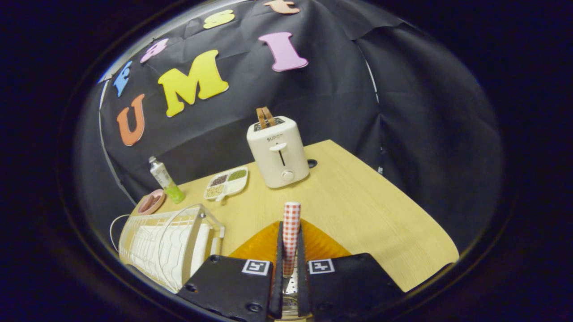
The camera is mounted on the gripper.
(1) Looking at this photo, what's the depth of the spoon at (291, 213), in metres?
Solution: 0.113
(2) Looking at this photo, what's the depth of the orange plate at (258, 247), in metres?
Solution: 0.091
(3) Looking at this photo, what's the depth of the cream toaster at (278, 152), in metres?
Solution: 0.292
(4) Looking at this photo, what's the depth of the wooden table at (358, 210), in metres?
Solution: 0.232
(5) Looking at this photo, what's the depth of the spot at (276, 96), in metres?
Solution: 0.523
